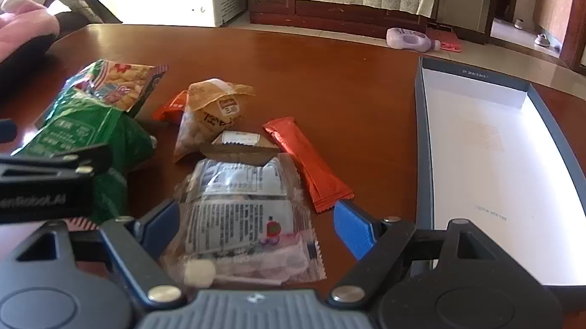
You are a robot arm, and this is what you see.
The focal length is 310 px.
Query: How much jaw opening does the white printed label at (220, 225) require in centimetres?
Result: 3.1 cm
Query: How long is the white printed label at (220, 225) please in centimetres?
Result: 7.1 cm
Query: Between the pink plush at (25, 19) and the white printed label at (220, 225), which is at greater depth?
Result: the pink plush
Query: Distance between the brown packet at (215, 103) and the pink plush at (25, 19) please
In centimetres, please.
Result: 50.4 cm
